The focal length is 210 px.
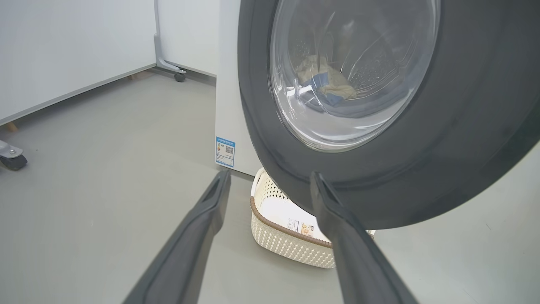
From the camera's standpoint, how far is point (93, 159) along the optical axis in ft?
2.26

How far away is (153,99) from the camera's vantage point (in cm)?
108.0

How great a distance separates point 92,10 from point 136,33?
26.5 centimetres

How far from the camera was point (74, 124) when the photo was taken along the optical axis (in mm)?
810

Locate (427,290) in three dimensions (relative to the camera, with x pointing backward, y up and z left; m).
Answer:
(-0.542, -0.357, -0.433)

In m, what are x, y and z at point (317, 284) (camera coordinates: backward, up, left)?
(-0.506, -0.310, -0.119)

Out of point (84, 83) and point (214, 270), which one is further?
point (84, 83)

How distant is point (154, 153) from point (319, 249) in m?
0.67

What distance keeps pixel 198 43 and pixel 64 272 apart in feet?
3.99

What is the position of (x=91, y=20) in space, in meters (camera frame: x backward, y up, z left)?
(-0.818, 0.595, 0.759)

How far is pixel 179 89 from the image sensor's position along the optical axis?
1.23 m

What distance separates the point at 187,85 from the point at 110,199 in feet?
3.05

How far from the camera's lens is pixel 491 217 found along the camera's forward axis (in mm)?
833

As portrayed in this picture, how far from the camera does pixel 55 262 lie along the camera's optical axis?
435 mm

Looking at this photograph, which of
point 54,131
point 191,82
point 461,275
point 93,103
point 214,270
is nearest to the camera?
point 214,270

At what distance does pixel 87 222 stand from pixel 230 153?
1.415 feet

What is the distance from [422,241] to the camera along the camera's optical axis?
67.1 centimetres

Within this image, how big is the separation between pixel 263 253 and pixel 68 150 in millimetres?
775

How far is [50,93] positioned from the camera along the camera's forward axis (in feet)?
2.59

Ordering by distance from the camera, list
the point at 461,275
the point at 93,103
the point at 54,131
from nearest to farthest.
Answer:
the point at 461,275 → the point at 54,131 → the point at 93,103

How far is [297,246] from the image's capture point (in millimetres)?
466

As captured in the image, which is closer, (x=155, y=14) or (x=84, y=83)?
(x=84, y=83)

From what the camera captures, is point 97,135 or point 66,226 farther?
point 97,135
